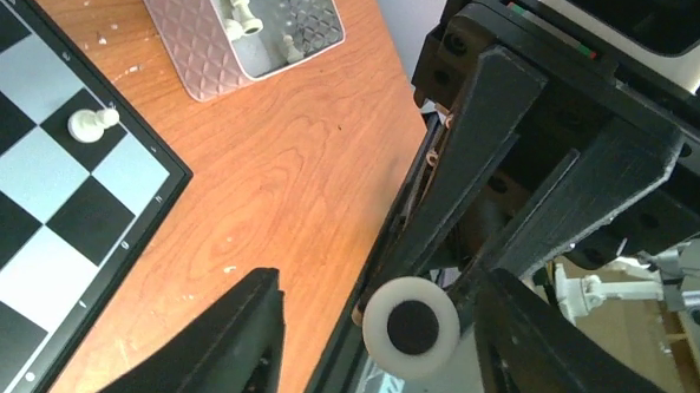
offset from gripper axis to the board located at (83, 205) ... 138mm to the left / 50mm down.
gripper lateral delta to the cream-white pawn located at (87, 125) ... 140mm to the left.
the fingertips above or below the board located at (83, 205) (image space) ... Below.
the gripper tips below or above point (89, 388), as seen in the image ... Above.
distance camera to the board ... 214mm.
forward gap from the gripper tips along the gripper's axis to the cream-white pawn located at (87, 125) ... 126mm.
